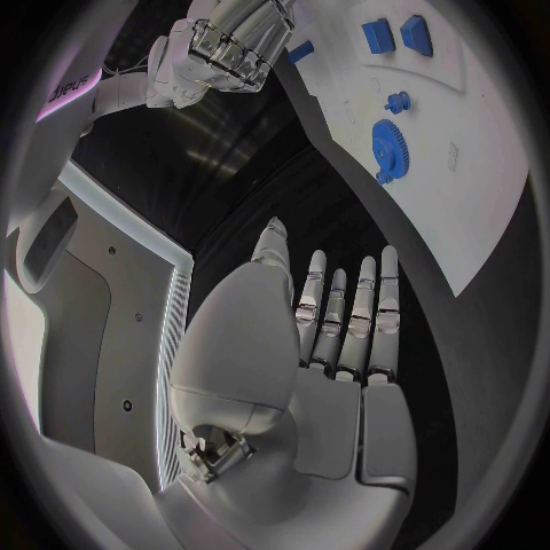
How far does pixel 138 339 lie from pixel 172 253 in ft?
2.277

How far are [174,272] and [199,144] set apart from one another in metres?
0.927

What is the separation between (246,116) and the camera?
759mm

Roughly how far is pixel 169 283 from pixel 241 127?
1174mm

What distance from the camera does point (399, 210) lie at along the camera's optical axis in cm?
19.8

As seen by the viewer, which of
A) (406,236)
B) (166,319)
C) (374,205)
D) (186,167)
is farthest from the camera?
(166,319)

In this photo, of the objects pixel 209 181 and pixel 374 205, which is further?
pixel 209 181

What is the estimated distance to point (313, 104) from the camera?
1.007 ft

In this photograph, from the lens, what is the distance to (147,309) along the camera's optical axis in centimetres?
98.6

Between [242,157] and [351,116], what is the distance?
0.978 metres

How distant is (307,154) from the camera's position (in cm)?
93.4

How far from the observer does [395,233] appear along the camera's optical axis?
248 mm

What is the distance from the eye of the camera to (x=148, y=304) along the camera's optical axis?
100.6cm

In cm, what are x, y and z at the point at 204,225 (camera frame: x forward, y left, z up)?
(132.3, 65.2, 37.7)

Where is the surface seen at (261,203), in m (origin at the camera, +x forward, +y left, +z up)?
(1.053, 0.097, 0.411)

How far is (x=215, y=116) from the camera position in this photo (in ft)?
2.350

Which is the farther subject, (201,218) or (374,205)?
(201,218)

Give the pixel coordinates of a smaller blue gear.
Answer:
(397, 102)
